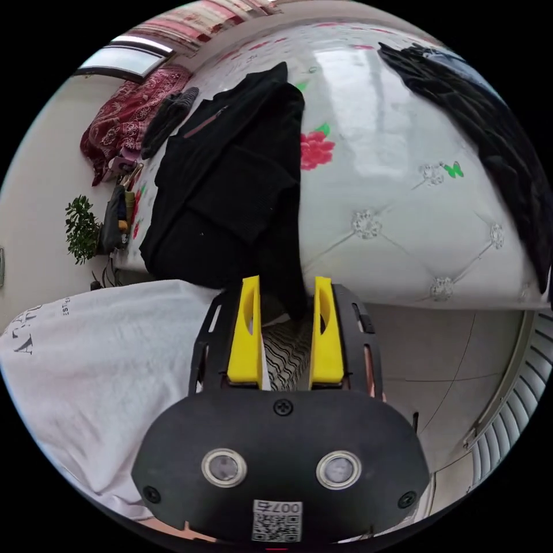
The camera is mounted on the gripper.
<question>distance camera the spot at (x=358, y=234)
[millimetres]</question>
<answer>195 mm or so.</answer>
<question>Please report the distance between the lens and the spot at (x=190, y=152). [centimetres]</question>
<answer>It's roughly 36.4 cm from the lens.</answer>
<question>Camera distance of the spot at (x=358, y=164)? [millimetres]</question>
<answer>Close to 186 mm.</answer>
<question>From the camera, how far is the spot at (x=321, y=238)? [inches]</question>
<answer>About 8.6 in.</answer>
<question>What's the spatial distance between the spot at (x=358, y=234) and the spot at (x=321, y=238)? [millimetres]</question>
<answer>About 52 mm apart.</answer>
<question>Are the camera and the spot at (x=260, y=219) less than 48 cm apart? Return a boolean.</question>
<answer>True</answer>
